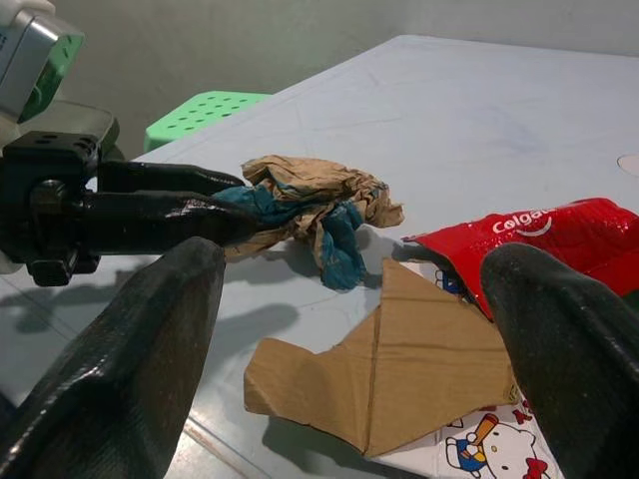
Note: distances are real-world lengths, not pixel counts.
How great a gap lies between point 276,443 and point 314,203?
0.120m

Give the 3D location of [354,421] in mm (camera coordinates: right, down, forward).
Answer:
(15, 73, 156)

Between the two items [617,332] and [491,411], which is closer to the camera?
[617,332]

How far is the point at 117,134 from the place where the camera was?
905 millimetres

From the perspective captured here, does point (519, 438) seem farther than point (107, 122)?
No

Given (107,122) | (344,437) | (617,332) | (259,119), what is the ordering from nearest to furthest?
(617,332) < (344,437) < (259,119) < (107,122)

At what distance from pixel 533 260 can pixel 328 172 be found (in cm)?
15.1

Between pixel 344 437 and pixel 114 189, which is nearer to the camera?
pixel 344 437

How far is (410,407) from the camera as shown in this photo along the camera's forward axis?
6.29 inches

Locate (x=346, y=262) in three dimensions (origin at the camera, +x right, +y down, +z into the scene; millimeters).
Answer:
(17, 16, 225)

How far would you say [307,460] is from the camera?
0.156m

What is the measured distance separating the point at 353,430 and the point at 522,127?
362 millimetres

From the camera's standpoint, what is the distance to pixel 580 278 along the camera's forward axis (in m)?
0.074

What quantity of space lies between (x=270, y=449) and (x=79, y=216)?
0.399 feet

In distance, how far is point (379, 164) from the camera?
1.130 ft

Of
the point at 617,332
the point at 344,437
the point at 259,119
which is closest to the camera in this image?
the point at 617,332

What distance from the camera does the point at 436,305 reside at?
0.199 meters

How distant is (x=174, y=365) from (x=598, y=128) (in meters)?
0.461

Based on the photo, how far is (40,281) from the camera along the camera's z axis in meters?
0.168

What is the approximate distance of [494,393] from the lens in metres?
0.163

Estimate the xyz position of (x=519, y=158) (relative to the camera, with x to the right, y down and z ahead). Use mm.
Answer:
(176, -65, 350)

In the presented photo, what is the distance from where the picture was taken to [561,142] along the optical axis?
0.373 meters

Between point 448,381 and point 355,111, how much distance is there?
0.339 meters
